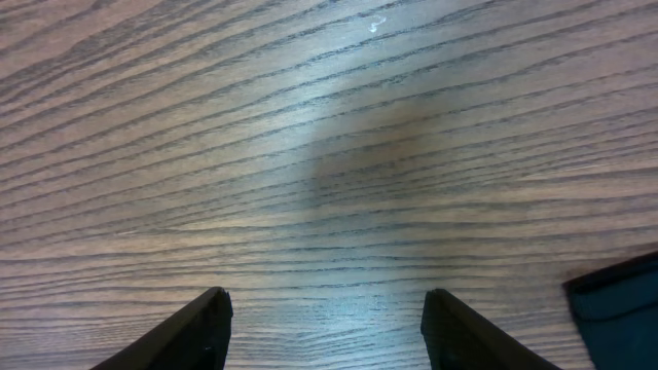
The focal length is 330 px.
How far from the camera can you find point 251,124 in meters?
0.163

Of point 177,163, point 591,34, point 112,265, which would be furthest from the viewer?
point 112,265

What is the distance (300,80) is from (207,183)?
72mm

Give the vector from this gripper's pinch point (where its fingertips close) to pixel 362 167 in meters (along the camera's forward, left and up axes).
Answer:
(0.066, -0.018, 0.043)

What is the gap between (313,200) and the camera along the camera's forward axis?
168 mm

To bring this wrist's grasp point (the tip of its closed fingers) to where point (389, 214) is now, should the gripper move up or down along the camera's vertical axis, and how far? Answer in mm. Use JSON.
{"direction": "up", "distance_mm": 20}

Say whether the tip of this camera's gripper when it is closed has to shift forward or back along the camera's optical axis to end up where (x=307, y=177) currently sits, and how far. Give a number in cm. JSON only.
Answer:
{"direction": "forward", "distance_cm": 7.1}

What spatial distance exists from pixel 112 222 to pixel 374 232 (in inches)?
5.74

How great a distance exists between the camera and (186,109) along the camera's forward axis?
6.49 inches

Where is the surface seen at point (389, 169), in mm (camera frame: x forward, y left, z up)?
(160, -30, 7)

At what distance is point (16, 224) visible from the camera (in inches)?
7.66

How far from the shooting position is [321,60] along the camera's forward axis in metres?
0.151

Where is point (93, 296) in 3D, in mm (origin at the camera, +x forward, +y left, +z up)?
(201, 142, -69)

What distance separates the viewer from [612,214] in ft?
0.500

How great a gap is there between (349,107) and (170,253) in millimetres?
127

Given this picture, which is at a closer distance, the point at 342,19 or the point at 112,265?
the point at 342,19

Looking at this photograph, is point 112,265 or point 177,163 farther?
point 112,265

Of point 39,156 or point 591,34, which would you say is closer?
point 591,34

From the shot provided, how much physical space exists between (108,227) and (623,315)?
0.269 metres

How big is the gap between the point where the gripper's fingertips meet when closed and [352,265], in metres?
0.081

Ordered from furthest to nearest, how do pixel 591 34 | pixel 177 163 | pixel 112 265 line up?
pixel 112 265, pixel 177 163, pixel 591 34

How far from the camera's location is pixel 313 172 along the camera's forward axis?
0.165 meters

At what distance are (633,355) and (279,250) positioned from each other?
0.183 m

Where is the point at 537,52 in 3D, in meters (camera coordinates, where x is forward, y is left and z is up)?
(0.140, -0.090, 0.055)

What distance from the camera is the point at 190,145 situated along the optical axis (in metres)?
0.169

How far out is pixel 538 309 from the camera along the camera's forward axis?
16.8 cm

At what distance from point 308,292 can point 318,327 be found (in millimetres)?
22
